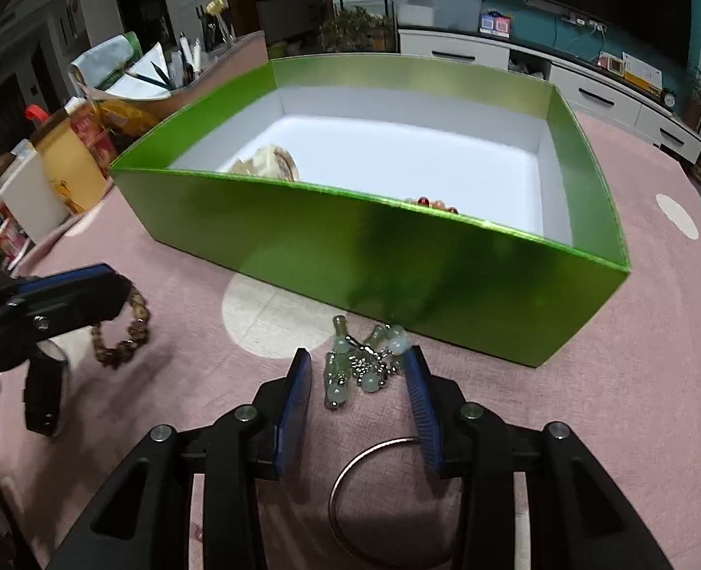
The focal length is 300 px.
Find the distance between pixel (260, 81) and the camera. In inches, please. 9.6
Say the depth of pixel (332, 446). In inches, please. 4.4
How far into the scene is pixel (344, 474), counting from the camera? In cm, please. 10.1
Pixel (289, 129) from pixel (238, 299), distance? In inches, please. 8.0
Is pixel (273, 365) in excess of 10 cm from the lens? yes
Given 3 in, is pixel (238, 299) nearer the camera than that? no
